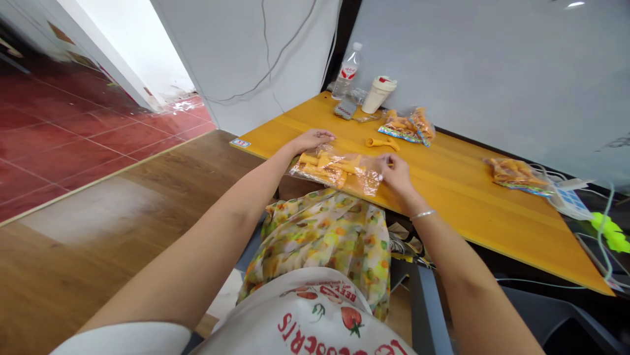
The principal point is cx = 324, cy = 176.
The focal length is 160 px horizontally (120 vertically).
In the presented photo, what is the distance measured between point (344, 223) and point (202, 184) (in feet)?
3.376

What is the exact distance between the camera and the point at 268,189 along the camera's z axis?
0.929 ft

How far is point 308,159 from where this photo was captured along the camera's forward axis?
36.7cm

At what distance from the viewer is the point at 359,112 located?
0.663 metres

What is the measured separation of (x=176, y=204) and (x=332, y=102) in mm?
1130

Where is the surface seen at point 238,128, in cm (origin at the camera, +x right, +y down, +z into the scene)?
(-72.7, -53.7, 130.9)

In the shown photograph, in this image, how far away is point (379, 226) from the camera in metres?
0.489

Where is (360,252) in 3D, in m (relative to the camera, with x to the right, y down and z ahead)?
(0.095, 0.261, 0.404)

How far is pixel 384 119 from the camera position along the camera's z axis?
63.4 centimetres

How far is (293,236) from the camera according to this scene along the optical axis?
17.34 inches

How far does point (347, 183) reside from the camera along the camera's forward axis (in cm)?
39.1

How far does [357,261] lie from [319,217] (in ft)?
0.613

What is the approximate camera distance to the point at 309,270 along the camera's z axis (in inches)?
12.80

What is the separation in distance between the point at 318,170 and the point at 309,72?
70.1cm

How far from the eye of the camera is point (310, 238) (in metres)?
0.436

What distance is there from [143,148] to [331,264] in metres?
1.783

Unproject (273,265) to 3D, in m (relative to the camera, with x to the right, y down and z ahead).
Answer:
(-0.116, 0.267, 0.355)

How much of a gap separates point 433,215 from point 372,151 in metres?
0.292
